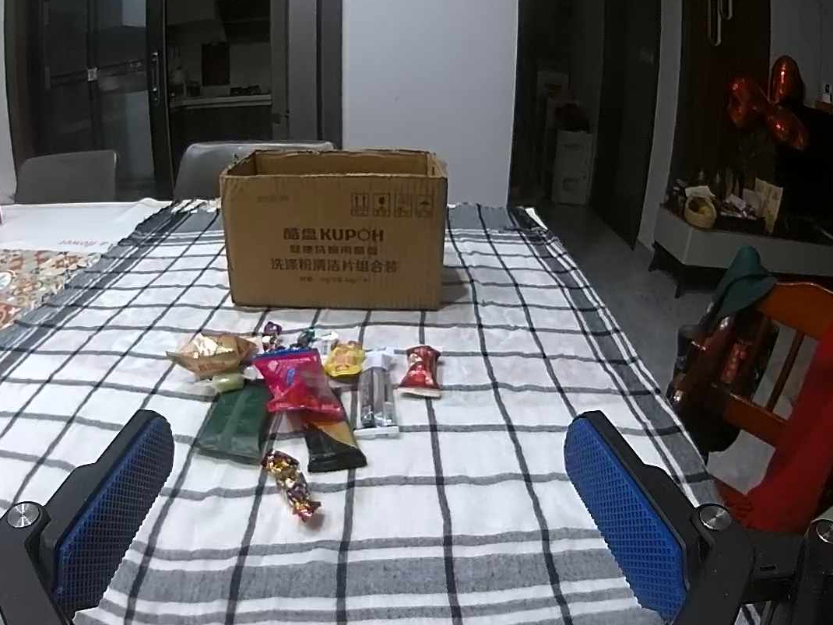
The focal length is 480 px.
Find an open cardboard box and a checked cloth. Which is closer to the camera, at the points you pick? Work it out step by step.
Open cardboard box: pixel (335, 229), depth ≈ 48.5 cm
Checked cloth: pixel (363, 575), depth ≈ 23.4 cm
Depths: 23.4 < 48.5
Closer: checked cloth
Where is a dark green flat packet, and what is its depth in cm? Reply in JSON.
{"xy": [231, 419], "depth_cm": 34.4}
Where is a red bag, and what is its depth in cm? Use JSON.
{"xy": [296, 381], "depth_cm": 35.2}
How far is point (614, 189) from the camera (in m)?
3.07
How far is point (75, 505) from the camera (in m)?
0.07
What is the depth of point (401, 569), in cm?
23.8
